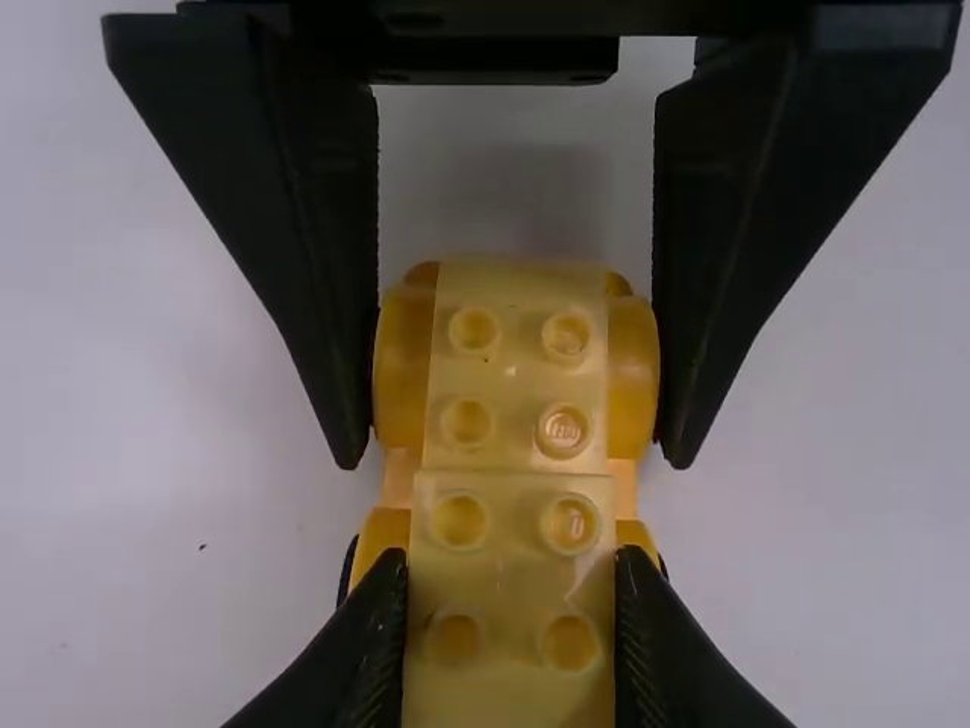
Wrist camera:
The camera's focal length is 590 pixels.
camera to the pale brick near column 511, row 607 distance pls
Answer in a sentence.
The pale brick near column 511, row 607 sits 8.8 cm from the camera.

